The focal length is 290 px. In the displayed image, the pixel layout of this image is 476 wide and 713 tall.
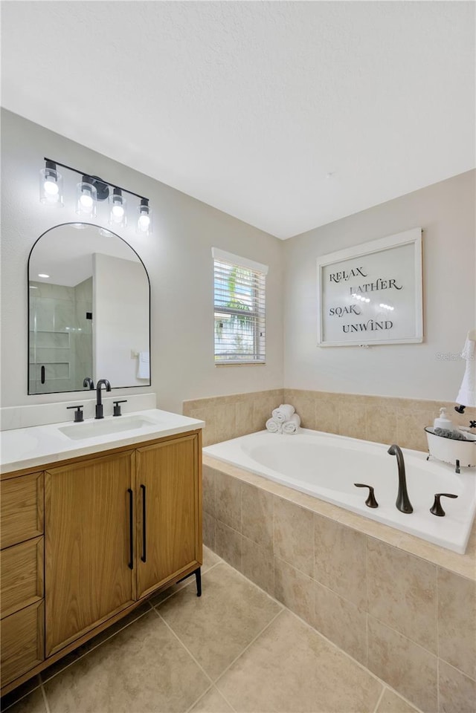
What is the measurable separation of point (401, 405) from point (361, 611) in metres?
1.45

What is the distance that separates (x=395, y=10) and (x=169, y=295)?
1.71 meters

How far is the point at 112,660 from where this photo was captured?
1.21 m

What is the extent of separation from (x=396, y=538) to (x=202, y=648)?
97 centimetres

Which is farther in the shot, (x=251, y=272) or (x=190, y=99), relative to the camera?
(x=251, y=272)

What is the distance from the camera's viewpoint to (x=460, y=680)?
0.98 meters

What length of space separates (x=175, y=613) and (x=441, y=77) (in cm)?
281

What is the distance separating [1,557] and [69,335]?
1.04 metres

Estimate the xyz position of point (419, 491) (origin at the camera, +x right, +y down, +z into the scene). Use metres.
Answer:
(1.15, 0.85, 1.83)

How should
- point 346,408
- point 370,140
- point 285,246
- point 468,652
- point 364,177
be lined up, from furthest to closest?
point 285,246
point 346,408
point 364,177
point 370,140
point 468,652

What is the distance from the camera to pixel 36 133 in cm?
153

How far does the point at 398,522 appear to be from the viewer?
1.22 m

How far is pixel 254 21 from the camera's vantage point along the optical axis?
1.09 m

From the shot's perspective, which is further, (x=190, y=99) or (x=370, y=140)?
(x=370, y=140)

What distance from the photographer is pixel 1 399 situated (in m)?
1.40

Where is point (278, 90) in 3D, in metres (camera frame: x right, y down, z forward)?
(0.19, -1.25, 1.36)

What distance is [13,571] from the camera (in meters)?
0.98

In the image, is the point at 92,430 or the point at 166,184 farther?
the point at 166,184

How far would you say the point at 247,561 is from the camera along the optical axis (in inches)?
66.1

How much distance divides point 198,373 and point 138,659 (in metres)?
1.57

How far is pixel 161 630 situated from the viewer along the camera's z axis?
4.43ft

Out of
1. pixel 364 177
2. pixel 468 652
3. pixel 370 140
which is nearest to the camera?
pixel 468 652

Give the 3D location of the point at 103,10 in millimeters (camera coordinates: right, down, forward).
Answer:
(-493, -1265, 1059)
